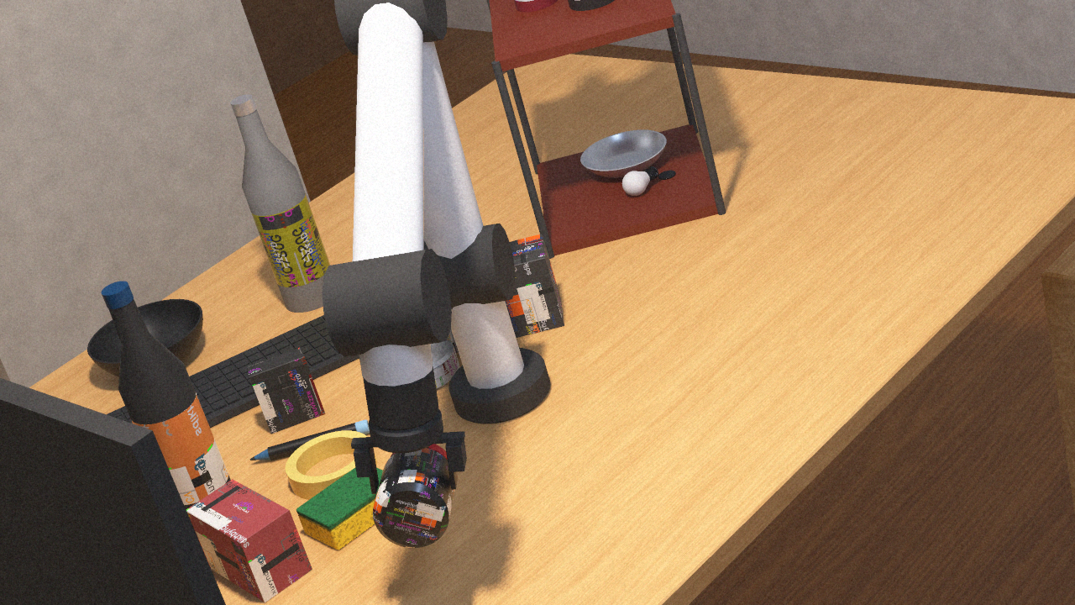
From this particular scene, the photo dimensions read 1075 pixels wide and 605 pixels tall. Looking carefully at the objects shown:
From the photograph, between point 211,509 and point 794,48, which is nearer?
point 211,509

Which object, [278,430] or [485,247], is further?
[278,430]

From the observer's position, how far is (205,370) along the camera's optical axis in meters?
2.39

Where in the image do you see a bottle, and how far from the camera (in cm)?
[164,401], 200.7 cm

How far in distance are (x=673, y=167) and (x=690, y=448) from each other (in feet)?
2.22

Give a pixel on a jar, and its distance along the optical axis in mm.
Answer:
[414,497], 1766 mm

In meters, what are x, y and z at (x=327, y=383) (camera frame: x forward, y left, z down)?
(2.313, 0.263, 0.101)

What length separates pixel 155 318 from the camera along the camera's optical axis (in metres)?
2.52

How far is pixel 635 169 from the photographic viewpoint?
8.351 feet

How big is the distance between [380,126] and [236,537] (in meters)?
0.45

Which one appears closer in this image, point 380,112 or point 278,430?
point 380,112

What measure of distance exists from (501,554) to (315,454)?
33.9cm

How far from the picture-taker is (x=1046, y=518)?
3.19m

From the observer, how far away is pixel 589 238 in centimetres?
245.0

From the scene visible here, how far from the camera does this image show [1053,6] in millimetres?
4485

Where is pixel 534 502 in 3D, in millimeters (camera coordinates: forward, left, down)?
(1972, 3, 212)

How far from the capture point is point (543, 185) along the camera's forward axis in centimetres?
262.6

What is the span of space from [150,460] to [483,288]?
79.7 centimetres

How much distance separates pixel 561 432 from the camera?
6.817ft
